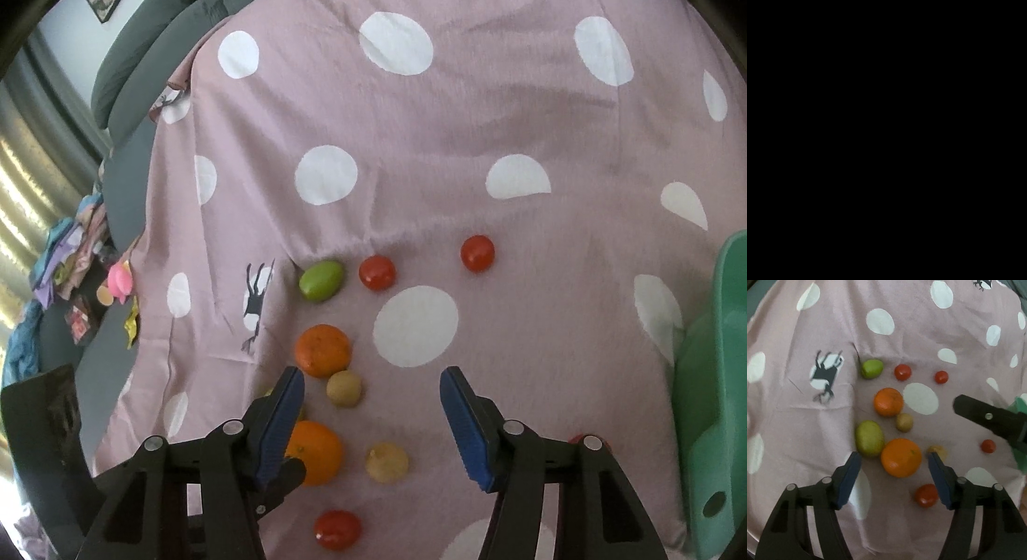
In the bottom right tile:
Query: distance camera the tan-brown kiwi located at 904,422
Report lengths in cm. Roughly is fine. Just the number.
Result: 17
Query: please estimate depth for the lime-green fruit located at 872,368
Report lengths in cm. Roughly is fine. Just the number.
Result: 20
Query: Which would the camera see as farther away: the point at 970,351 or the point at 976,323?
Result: point at 970,351
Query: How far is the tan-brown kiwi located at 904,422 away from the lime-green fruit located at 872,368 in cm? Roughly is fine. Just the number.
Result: 10
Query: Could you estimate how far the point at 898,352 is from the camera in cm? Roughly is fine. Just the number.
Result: 23
